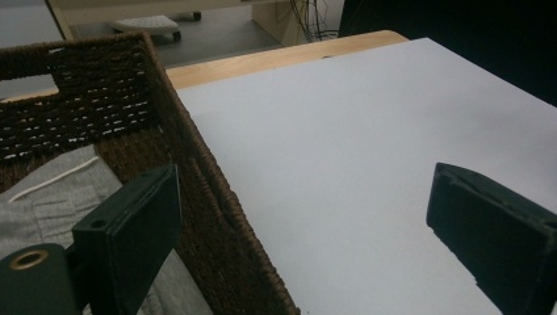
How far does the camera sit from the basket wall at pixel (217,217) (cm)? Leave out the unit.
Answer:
18.4
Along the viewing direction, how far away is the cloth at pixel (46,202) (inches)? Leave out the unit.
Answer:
8.6
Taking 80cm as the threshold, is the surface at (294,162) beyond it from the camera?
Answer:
no
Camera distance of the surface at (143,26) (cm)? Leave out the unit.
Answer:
170.1
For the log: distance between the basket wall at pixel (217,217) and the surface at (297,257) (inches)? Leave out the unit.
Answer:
4.5
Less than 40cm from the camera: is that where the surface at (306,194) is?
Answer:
yes
